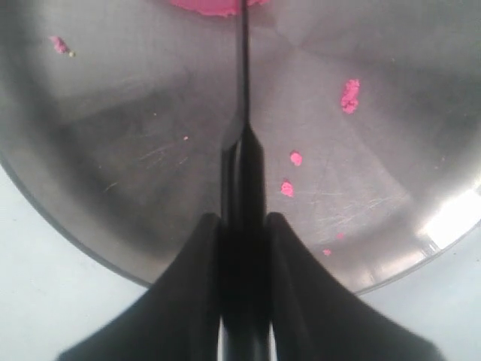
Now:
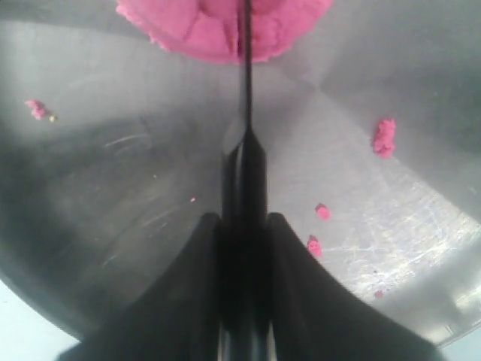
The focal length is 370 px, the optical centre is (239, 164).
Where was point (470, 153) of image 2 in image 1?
[420, 113]
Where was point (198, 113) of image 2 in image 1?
[195, 60]
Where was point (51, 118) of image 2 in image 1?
[70, 54]
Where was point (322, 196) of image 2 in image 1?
[296, 144]
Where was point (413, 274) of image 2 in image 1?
[371, 219]
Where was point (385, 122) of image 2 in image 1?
[351, 81]
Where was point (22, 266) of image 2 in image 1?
[36, 183]
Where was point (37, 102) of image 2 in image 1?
[59, 38]
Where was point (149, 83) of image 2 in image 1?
[155, 30]
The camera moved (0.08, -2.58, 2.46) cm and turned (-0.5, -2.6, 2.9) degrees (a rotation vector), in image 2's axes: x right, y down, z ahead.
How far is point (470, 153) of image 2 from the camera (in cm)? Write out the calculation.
In image 1: (420, 113)
Lens distortion: small
Corrected for the turn = (420, 113) rotated by (0.5, 2.6, -2.9) degrees = (439, 99)
Disparity in y = 99 - 153 = -54 px
Pixels from centre = 99 - 164 = -65 px
Depth = (focal length * move down - pixels from centre * move ahead) / disparity = (370 * (-2.58) - (-65) * 2.46) / (-54) = (-954.6 - (-159.9)) / (-54) = -794.7 / (-54) = 14.7 cm
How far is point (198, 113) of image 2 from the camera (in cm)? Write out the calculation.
In image 1: (195, 60)
Lens distortion: small
Corrected for the turn = (195, 60) rotated by (0.5, 2.6, -2.9) degrees = (207, 59)
Disparity in y = 59 - 113 = -54 px
Pixels from centre = 59 - 164 = -105 px
Depth = (focal length * move down - pixels from centre * move ahead) / disparity = (370 * (-2.58) - (-105) * 2.46) / (-54) = (-954.6 - (-258.3)) / (-54) = -696.3 / (-54) = 12.9 cm
